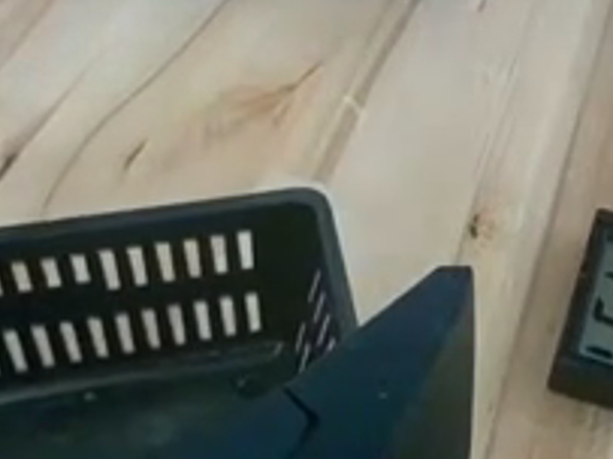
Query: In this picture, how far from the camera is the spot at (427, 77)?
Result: 37.4 cm
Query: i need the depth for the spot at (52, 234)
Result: 26.3 cm
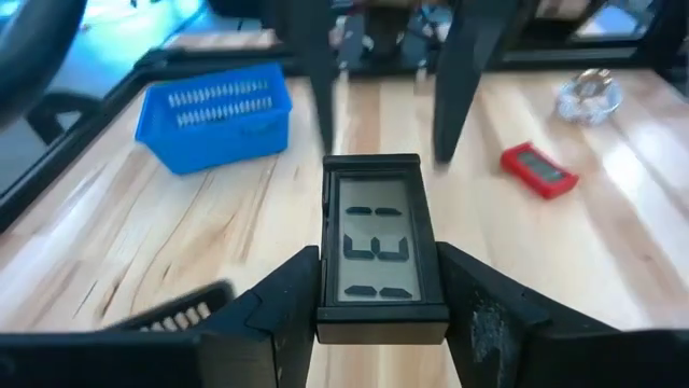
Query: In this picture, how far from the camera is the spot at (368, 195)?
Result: 11.4 cm
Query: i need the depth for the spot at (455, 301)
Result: 8.7 cm
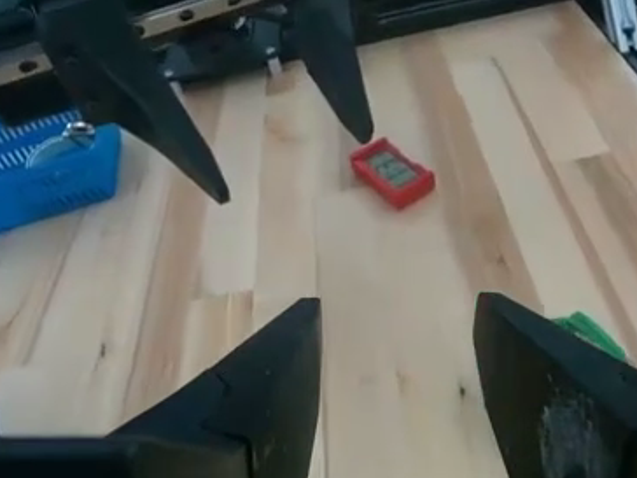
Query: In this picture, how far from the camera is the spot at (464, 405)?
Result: 29.8 cm
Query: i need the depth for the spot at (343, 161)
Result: 45.6 cm
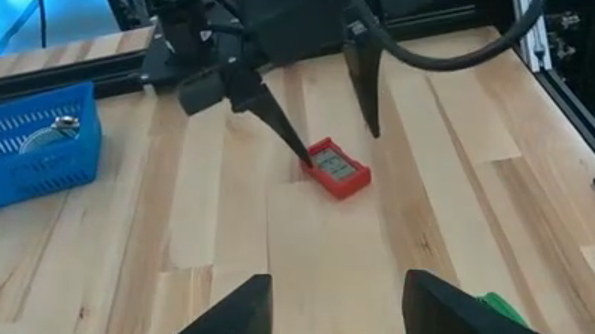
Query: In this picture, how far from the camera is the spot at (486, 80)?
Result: 50.1 cm
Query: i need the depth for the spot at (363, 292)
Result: 33.4 cm
